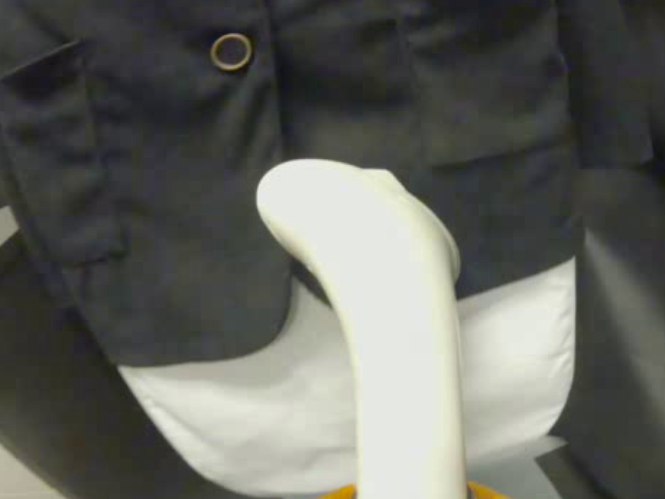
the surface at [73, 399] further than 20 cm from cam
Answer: yes
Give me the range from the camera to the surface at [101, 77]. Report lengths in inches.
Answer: approx. 8.7 in
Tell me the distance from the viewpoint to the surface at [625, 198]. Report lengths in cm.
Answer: approx. 58.4 cm
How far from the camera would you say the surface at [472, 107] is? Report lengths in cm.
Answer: approx. 22.9 cm
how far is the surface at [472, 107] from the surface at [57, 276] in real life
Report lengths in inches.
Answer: approx. 11.8 in
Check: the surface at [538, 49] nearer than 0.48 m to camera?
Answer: yes
